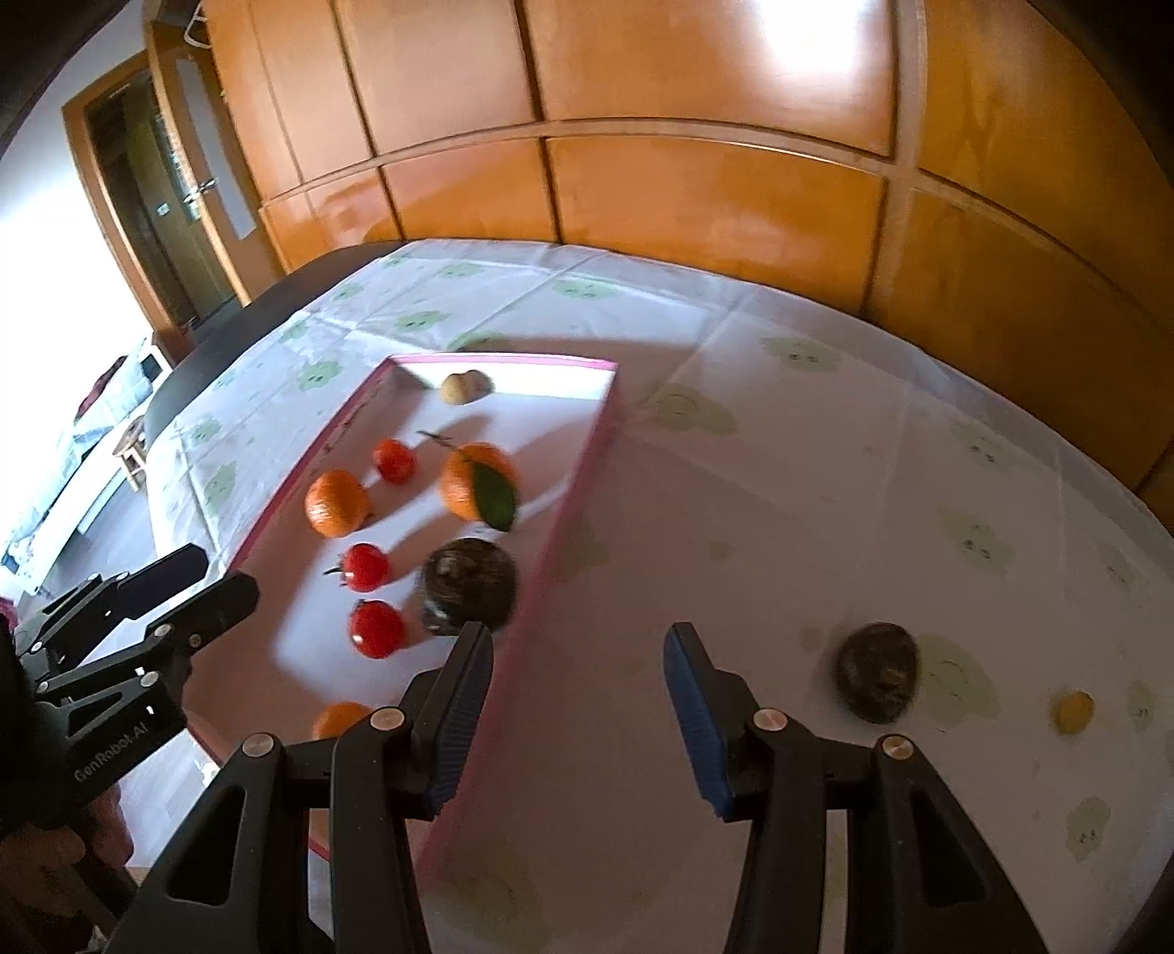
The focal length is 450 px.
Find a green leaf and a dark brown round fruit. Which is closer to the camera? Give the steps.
Green leaf: pixel (495, 498), depth ~ 21.9 cm
Dark brown round fruit: pixel (878, 667), depth ~ 15.3 cm
Comparison: 15.3 < 21.9
Closer: dark brown round fruit
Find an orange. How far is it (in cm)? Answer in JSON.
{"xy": [336, 717], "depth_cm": 15.7}
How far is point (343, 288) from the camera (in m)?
0.543
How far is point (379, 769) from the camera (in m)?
0.062
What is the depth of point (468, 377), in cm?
30.2
